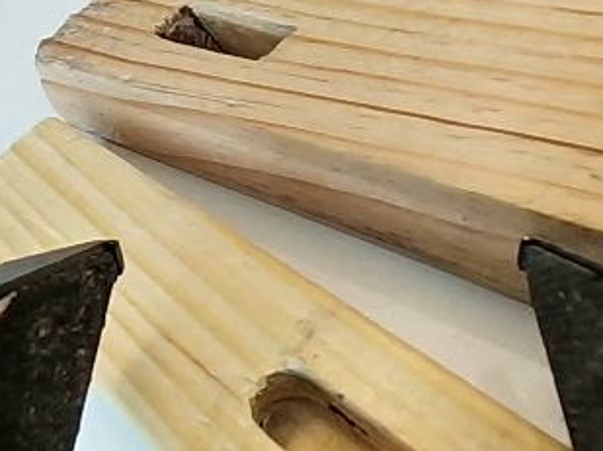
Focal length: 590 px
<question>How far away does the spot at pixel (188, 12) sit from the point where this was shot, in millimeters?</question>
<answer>154 mm</answer>
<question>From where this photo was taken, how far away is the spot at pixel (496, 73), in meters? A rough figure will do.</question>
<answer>0.11 m</answer>
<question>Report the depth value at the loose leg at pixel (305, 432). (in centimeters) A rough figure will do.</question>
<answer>10 cm</answer>
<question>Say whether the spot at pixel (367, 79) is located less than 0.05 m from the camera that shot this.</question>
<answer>no</answer>
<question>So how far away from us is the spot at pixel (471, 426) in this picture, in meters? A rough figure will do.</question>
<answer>0.09 m</answer>
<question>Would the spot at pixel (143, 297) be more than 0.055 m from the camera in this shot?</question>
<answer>yes</answer>
